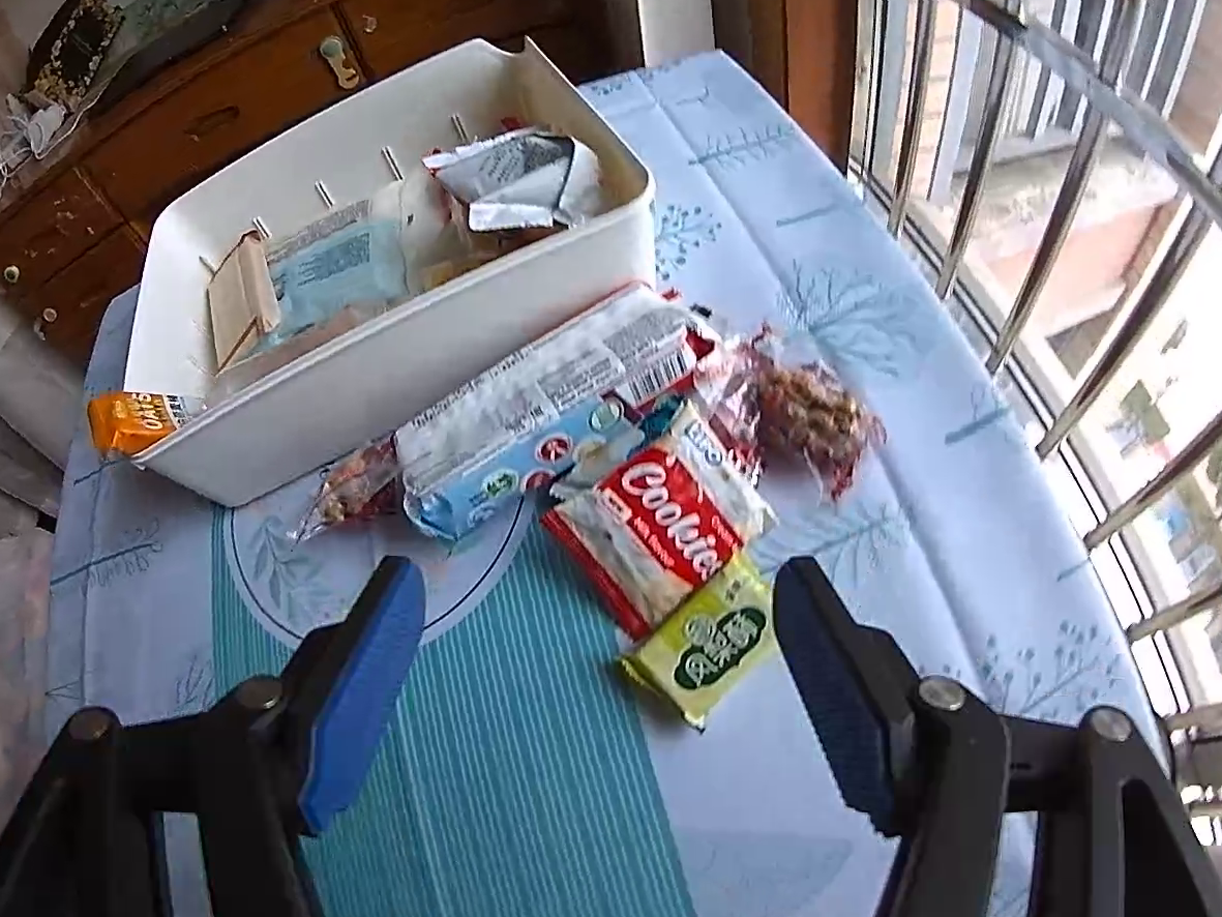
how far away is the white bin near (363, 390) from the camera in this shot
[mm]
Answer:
303 millimetres.
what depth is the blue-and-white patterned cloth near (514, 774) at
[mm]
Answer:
242 millimetres.
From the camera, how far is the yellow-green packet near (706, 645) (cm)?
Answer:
24.2 centimetres.
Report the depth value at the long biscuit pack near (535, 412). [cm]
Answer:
27.2 centimetres.
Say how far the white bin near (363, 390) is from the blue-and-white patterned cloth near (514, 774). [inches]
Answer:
7.8 inches.
